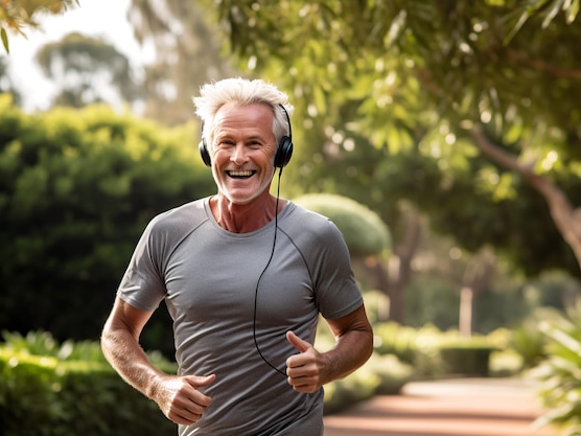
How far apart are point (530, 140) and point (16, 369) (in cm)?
612

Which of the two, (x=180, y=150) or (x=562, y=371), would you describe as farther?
(x=180, y=150)

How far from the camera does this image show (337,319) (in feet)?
11.9

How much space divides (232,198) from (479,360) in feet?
118

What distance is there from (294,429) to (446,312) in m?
60.4

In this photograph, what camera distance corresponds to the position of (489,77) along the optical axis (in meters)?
8.89

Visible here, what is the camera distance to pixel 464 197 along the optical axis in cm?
3006

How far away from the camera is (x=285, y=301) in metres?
3.48

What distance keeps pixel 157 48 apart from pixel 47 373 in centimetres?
3621

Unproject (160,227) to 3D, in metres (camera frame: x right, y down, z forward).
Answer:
(-0.42, 0.03, 3.67)

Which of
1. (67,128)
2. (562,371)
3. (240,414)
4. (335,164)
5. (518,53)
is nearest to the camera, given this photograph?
(240,414)

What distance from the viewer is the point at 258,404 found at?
3.50m

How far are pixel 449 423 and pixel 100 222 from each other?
249 inches

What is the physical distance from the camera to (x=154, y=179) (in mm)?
18111

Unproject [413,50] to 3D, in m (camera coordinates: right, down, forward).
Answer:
(0.88, -1.19, 8.05)

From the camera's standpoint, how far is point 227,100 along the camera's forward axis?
3.64 m

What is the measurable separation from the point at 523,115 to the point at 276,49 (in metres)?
2.30

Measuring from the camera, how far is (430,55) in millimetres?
8577

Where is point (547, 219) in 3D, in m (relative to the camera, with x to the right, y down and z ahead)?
(6.80, 0.03, 29.89)

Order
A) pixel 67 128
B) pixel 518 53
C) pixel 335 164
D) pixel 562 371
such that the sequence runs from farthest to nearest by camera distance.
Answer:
1. pixel 335 164
2. pixel 67 128
3. pixel 562 371
4. pixel 518 53

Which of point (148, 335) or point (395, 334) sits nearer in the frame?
point (148, 335)

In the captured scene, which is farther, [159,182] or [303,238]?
[159,182]

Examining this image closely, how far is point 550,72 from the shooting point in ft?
34.1
